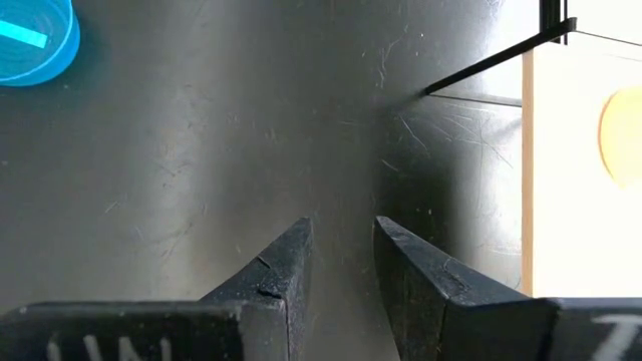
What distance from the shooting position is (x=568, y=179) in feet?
0.883

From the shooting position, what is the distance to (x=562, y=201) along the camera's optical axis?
0.267 m

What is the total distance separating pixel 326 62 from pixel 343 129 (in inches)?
3.07

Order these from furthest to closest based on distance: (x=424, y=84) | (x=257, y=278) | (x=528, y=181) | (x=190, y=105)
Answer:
(x=424, y=84) > (x=190, y=105) > (x=528, y=181) > (x=257, y=278)

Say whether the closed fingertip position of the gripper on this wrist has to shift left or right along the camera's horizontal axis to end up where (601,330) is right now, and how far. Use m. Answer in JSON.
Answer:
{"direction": "right", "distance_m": 0.021}

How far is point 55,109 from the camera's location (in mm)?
294

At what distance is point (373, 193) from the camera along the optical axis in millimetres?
378

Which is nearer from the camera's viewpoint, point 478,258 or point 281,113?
point 281,113

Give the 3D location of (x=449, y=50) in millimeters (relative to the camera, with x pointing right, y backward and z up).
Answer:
(166, -416, 167)

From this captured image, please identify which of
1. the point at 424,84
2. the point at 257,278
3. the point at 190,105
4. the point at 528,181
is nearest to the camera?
the point at 257,278

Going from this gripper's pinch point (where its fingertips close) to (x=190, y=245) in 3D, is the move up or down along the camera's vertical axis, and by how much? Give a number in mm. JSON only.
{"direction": "down", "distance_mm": 44}

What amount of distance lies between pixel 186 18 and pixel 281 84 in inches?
4.50

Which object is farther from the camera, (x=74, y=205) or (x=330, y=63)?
(x=330, y=63)

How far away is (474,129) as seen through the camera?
42.2cm

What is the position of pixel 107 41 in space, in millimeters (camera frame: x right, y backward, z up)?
(-201, -307, 133)

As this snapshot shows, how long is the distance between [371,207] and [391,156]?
6.4 cm

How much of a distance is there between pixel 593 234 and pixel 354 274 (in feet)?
0.731

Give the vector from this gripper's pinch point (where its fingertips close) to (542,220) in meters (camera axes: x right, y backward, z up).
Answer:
(0.168, -0.151, -0.013)

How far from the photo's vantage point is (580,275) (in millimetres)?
270

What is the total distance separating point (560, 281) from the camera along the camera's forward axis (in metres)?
0.263

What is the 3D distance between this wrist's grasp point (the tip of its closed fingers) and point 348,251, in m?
0.265

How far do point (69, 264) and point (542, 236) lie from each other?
0.406 meters

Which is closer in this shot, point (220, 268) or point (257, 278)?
point (257, 278)

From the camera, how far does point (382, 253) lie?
9.6cm

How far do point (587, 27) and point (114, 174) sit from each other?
2.146ft

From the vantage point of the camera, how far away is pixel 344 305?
0.363 m

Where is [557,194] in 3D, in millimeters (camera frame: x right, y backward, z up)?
(195, -265, -11)
